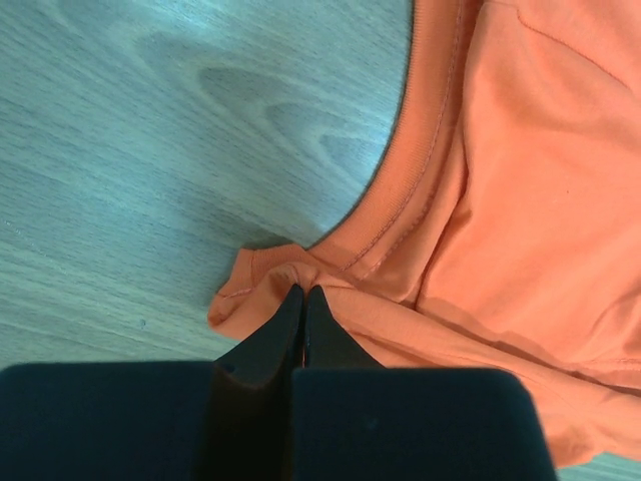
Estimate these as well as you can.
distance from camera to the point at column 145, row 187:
6 in
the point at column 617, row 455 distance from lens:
12 in
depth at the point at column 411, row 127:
6 in
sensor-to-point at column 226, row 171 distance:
6 in
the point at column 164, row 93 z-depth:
5 in
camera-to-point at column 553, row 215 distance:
7 in
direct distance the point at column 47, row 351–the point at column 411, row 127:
7 in
